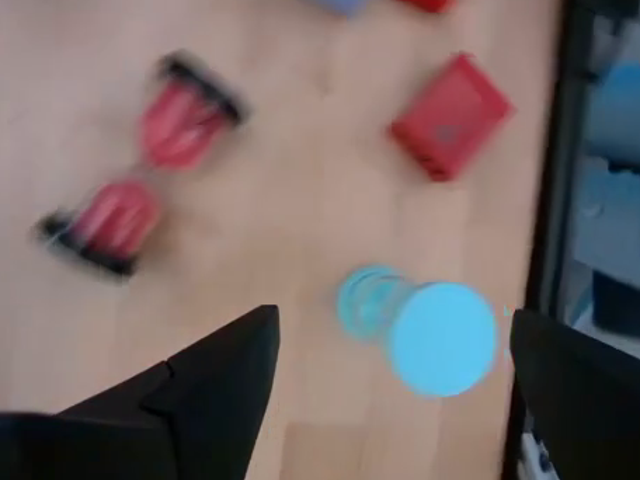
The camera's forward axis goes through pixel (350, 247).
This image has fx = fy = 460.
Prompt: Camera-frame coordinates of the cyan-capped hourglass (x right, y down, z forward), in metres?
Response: [0.025, 0.030, 0.168]

